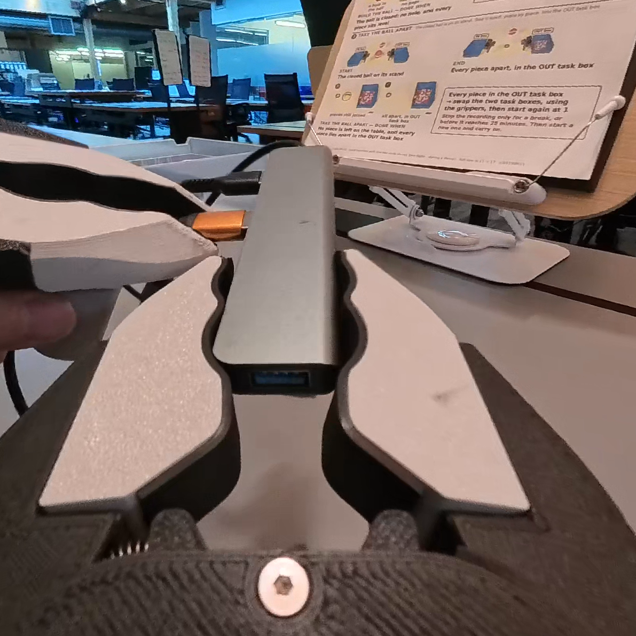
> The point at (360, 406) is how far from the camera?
The point at (360, 406) appears at a camera distance of 80 millimetres.
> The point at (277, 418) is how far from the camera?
The point at (277, 418) appears at a camera distance of 256 millimetres.
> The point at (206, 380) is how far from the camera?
The point at (206, 380) appears at a camera distance of 82 millimetres.
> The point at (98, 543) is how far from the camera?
The point at (98, 543) appears at a camera distance of 58 millimetres.
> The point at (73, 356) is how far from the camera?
The point at (73, 356) appears at a camera distance of 147 millimetres.
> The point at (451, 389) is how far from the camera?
The point at (451, 389) appears at a camera distance of 85 millimetres.
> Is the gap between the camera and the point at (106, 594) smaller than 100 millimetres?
yes
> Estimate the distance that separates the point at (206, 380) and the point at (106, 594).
A straight line from the point at (206, 380) to the point at (106, 594) would be 38 millimetres long.
